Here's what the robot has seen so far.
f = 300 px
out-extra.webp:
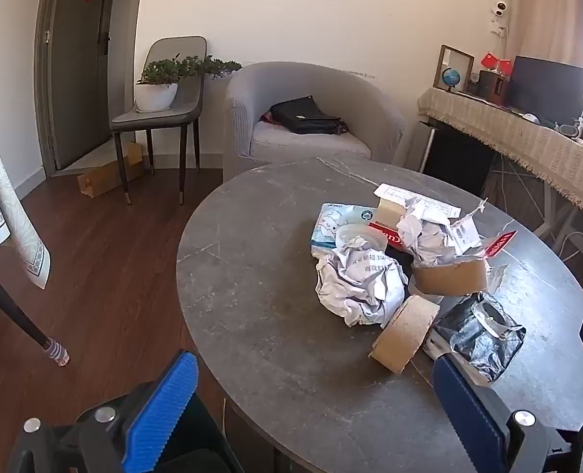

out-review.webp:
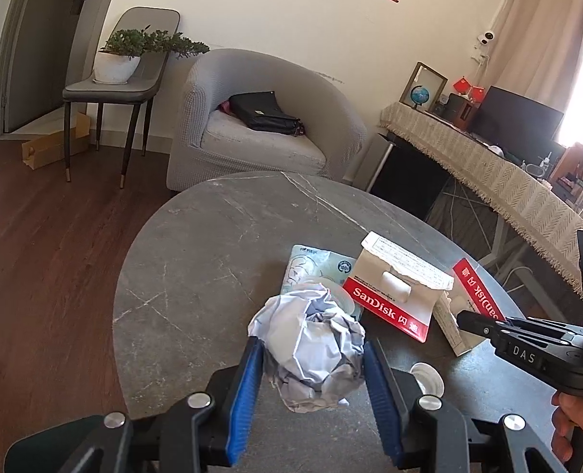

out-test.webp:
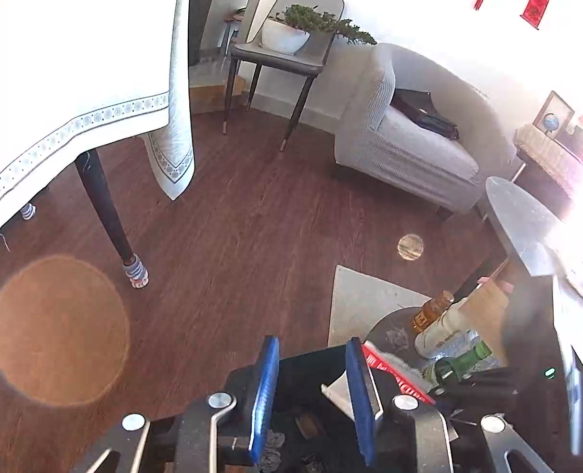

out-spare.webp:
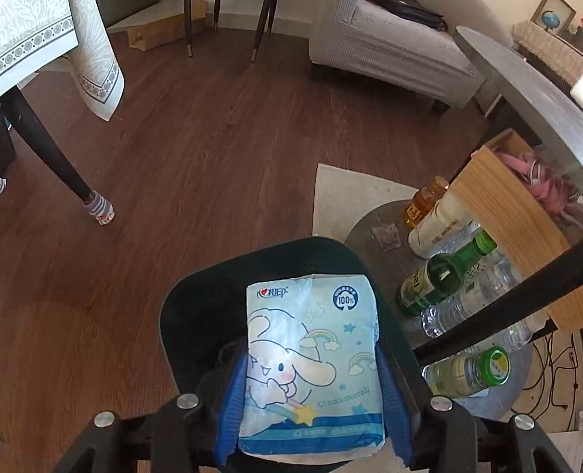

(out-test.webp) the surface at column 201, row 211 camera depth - 3.0 ft
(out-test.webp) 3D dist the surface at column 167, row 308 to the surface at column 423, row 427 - 2.2 ft
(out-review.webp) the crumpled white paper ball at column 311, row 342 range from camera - 0.3 ft
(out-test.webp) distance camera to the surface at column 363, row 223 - 3.6 ft
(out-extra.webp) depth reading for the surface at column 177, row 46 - 4.2 ft
